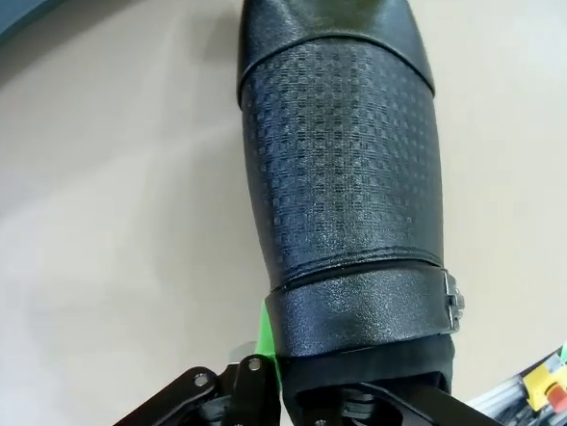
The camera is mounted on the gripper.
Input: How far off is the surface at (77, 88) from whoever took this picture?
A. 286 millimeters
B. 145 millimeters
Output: B
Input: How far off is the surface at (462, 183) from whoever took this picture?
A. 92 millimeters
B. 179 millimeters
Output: B
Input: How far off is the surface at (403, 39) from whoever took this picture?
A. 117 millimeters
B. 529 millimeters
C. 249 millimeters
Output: A
